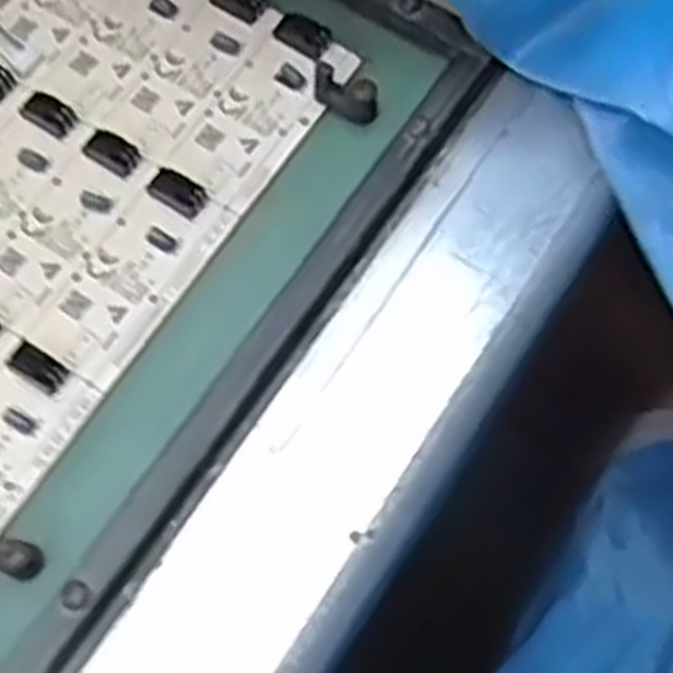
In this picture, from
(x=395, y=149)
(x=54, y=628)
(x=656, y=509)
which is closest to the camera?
(x=54, y=628)

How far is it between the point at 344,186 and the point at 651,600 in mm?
297

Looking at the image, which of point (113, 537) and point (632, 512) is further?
point (632, 512)

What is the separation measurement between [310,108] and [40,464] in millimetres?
131

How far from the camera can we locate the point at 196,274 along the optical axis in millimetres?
312

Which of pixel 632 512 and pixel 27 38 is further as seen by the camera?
pixel 632 512

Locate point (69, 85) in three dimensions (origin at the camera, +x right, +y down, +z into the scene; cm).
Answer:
(-8.2, -7.7, 33.0)

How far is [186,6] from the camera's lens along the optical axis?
339 mm

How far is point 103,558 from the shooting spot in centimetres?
27.0

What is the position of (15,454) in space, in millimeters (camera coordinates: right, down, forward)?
(-87, 32, 291)

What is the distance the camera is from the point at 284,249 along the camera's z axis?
1.018 feet

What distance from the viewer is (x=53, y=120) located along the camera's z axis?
1.056ft

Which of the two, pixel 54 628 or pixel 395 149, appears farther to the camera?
pixel 395 149

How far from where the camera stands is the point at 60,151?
12.70 inches

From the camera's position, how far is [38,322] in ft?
0.994

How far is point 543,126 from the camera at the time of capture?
314mm

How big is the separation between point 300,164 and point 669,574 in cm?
30.9

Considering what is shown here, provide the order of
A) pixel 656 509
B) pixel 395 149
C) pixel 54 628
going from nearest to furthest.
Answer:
pixel 54 628 < pixel 395 149 < pixel 656 509

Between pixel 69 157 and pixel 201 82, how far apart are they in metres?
0.046

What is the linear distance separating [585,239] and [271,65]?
0.354 feet

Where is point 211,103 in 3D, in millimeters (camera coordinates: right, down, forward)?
(-38, -70, 329)

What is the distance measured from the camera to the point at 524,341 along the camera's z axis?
292 mm

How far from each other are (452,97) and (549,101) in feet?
0.089
